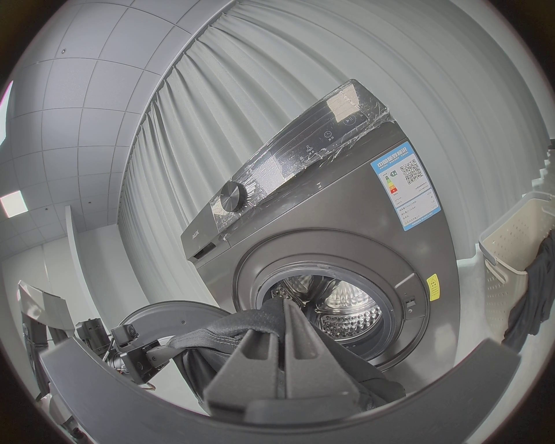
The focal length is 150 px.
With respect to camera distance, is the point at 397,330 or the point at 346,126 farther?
the point at 397,330

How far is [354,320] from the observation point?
0.405 m

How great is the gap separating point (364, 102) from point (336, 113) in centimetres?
4.5

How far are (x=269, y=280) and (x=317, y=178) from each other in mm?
229

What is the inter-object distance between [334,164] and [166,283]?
2377 millimetres

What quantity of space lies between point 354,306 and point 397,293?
327 mm

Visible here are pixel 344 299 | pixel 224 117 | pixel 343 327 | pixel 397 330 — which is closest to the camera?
pixel 397 330

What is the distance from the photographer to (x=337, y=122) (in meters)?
0.184

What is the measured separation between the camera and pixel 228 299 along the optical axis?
0.396 metres

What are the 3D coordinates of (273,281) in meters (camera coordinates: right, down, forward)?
(-0.011, 0.129, 0.308)

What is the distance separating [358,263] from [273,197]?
18.5 cm

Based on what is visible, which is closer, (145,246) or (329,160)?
(329,160)

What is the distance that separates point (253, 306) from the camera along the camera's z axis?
363mm

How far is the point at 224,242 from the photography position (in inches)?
13.23

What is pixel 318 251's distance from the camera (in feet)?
0.842

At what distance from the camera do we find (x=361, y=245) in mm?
218

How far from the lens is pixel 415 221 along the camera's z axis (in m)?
0.170

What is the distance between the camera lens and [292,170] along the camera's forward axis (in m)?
0.226

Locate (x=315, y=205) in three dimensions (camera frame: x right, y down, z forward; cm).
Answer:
(5.8, -2.5, 23.0)

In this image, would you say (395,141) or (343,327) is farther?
(343,327)

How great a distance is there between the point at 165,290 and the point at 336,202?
2.529 m

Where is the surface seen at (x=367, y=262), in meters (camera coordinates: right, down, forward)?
(0.147, 0.068, 0.222)

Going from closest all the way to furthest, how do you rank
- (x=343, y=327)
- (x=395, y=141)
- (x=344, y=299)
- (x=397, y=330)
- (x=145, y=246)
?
(x=395, y=141) < (x=397, y=330) < (x=343, y=327) < (x=344, y=299) < (x=145, y=246)
